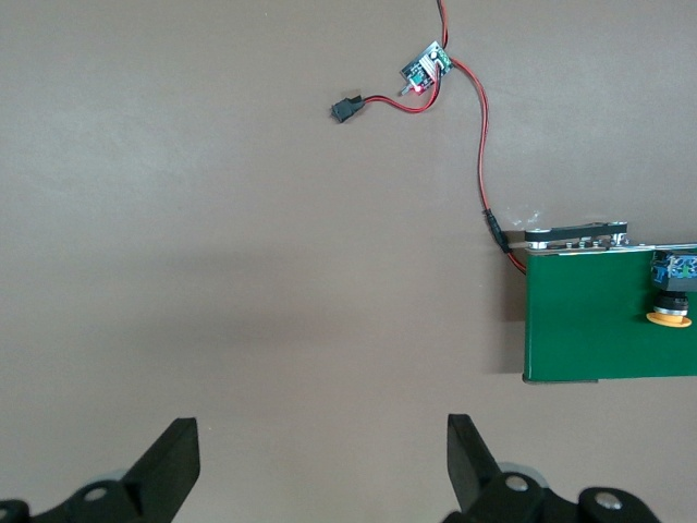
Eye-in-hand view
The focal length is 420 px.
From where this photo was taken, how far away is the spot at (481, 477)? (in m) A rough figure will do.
around 0.11 m
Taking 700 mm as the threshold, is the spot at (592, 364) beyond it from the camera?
nope
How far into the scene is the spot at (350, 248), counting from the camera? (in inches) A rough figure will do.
around 21 in
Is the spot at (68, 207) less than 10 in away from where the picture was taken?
nope
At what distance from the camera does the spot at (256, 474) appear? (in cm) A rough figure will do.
around 61 cm
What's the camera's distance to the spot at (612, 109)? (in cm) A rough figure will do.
around 49 cm
